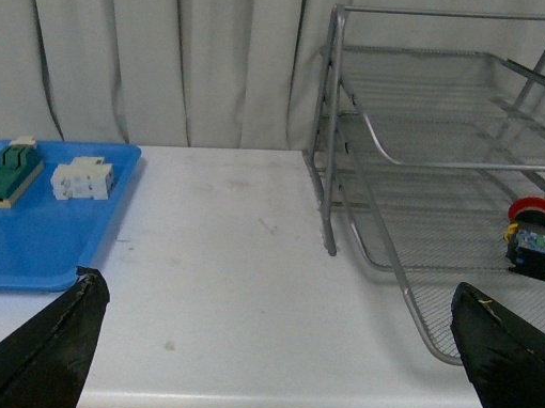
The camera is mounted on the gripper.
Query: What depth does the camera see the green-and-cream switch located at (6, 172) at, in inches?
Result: 23.8 inches.
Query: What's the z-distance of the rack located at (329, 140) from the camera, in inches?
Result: 20.5 inches.
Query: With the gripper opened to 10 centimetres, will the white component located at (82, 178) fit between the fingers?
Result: Yes.
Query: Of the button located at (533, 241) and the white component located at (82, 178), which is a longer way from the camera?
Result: The white component.
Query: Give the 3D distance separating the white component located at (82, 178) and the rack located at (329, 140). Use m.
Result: 0.336 metres.
